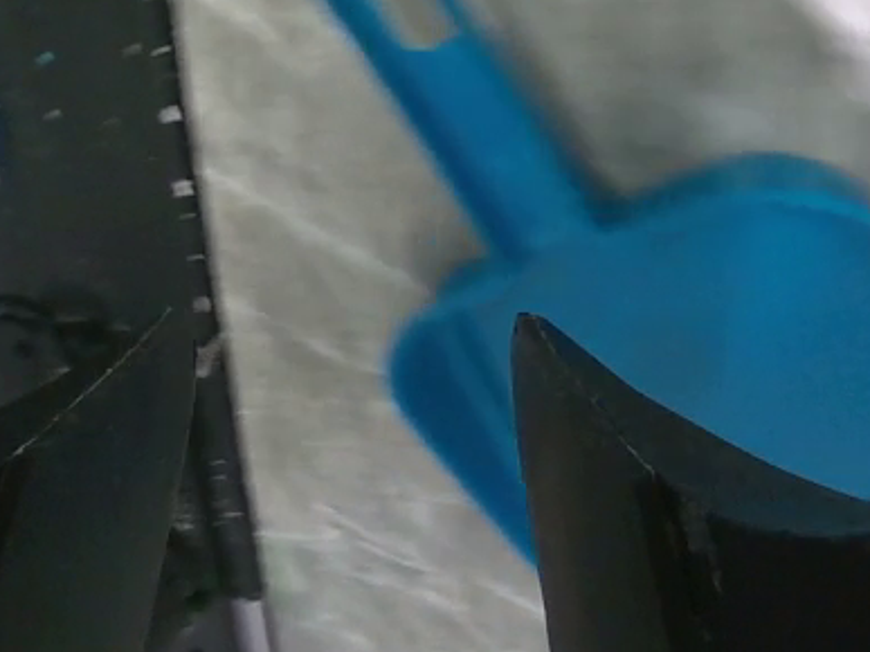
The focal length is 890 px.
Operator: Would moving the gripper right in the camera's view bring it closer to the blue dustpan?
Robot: Yes.
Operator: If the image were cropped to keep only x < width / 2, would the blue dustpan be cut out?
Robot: Yes.
